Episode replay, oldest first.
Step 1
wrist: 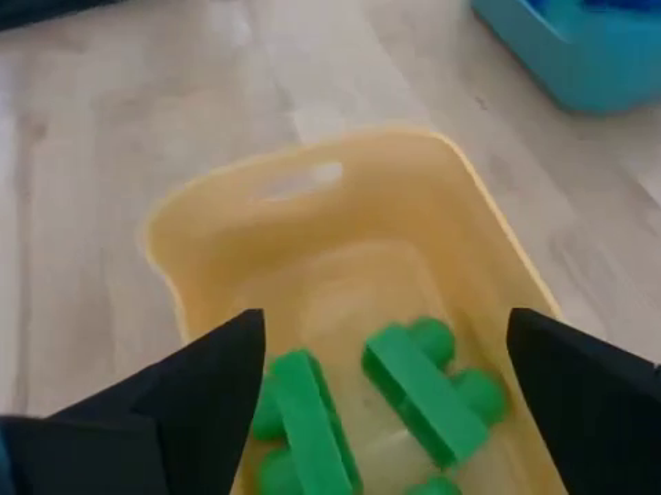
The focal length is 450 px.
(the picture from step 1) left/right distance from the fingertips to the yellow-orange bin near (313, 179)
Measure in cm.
Left: 2.5 cm
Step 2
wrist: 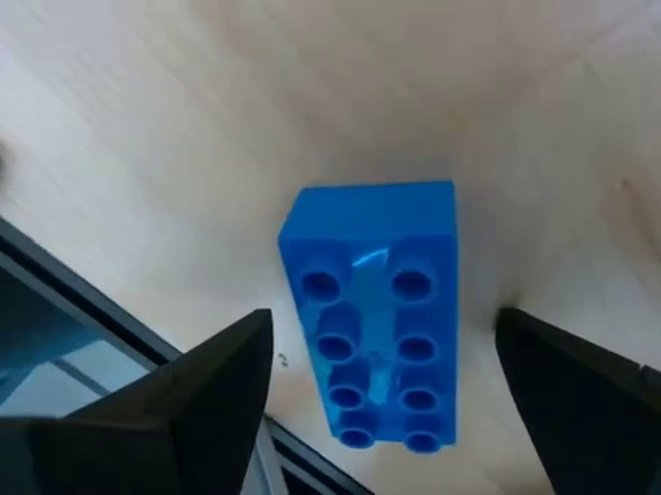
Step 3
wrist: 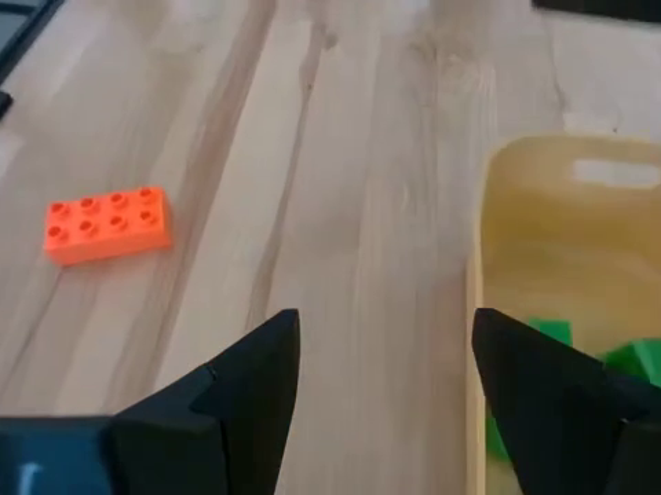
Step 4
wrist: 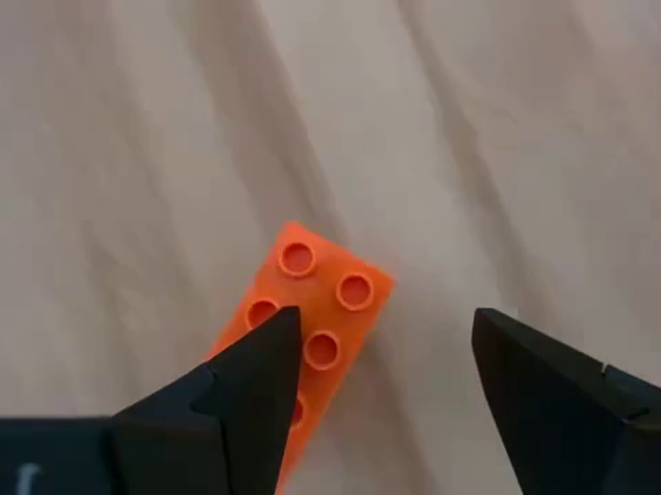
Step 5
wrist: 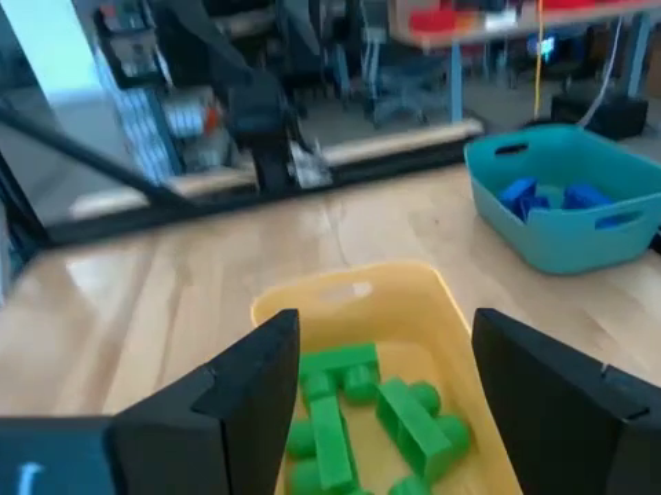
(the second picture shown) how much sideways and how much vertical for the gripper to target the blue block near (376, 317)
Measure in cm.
Left: 0.4 cm, then up: 1.6 cm
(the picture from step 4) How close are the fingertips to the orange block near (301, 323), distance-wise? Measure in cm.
2.2 cm
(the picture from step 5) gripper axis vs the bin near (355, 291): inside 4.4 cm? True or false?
False
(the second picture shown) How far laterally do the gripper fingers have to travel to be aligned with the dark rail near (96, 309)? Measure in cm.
Left: 7.1 cm
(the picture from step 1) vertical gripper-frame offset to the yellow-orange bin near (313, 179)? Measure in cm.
Up: 1.4 cm
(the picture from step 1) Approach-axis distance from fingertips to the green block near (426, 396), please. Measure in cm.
5.0 cm
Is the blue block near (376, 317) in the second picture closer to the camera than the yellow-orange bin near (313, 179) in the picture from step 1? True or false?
True
